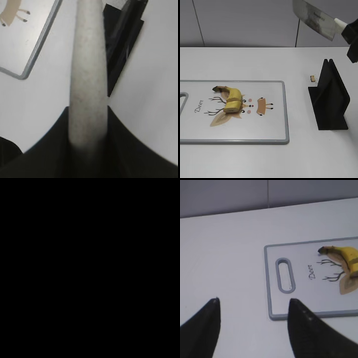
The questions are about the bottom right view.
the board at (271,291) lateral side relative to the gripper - Right
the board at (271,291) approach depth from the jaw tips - 27.1 cm
